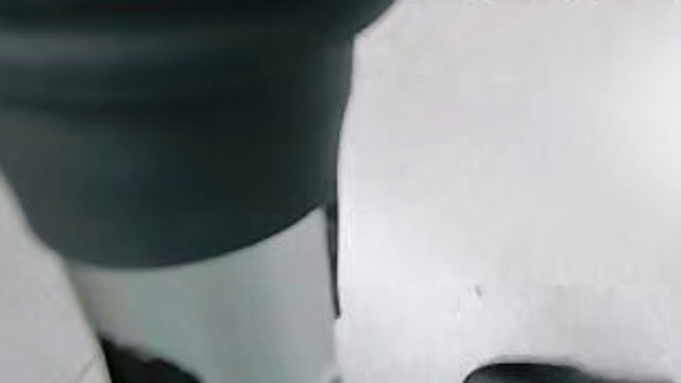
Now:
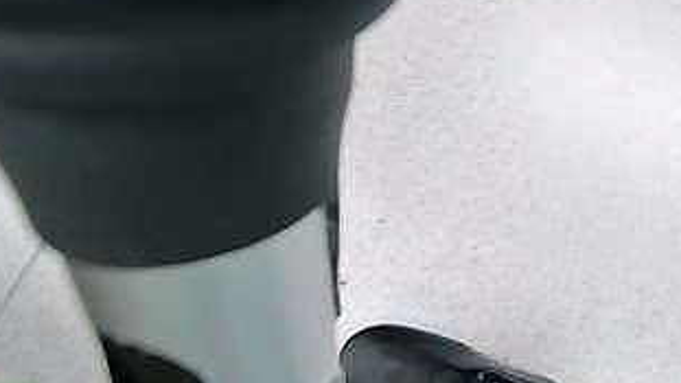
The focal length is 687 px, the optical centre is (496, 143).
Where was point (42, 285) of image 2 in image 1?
hidden
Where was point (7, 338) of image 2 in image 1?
hidden
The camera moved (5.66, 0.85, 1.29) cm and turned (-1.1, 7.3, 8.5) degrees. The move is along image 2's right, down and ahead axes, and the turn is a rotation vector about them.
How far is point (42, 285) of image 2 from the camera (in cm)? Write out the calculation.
Match in image 1: hidden, so can't triangulate
Estimated depth ≈ 55.3 cm
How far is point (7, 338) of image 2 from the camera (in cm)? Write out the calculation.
Match in image 1: hidden, so can't triangulate
Estimated depth ≈ 54.3 cm
